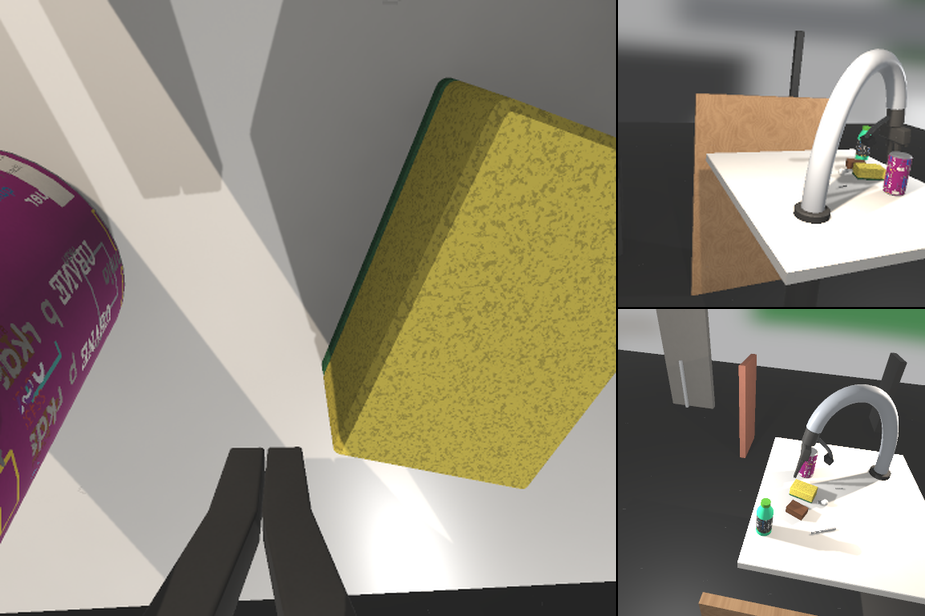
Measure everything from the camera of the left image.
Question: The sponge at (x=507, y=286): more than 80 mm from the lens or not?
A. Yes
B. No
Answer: A

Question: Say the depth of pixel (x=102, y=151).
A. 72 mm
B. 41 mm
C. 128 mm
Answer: C

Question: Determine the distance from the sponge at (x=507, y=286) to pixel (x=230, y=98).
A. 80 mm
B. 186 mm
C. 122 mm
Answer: A

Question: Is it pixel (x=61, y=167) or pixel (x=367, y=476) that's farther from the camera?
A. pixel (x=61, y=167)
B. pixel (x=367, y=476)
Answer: B

